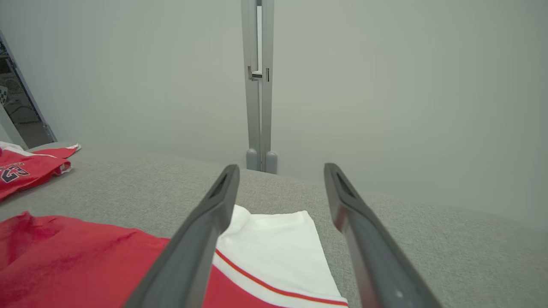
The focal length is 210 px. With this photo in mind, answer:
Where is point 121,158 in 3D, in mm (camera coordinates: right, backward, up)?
(-306, -420, -12)

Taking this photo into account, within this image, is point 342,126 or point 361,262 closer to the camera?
point 361,262

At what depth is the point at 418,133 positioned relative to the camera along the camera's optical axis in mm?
557

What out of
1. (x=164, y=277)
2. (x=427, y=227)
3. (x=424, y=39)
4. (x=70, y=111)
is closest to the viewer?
(x=164, y=277)

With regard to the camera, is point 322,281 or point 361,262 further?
point 322,281

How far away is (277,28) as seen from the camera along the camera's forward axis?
0.521 m

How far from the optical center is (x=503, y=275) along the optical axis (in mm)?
230

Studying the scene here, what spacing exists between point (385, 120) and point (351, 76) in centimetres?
15.1

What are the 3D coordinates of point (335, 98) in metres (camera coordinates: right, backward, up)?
(0.167, -0.567, 0.146)

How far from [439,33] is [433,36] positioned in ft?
0.041

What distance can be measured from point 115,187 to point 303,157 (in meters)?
0.494

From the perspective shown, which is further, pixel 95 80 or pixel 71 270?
pixel 95 80

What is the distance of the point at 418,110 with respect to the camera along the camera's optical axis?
531 millimetres

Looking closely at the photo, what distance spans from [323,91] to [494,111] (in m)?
0.412

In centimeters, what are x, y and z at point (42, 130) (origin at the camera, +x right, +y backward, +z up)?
(-105.3, -91.4, 10.0)

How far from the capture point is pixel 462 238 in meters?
0.277

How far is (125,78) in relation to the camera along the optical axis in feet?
2.289

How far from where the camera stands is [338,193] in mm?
88

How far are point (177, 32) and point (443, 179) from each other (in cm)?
86.4

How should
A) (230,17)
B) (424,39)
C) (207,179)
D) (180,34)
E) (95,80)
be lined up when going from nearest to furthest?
(207,179), (424,39), (230,17), (180,34), (95,80)

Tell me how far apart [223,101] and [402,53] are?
0.489m

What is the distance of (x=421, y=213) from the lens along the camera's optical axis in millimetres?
320

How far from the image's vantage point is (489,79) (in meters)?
0.460
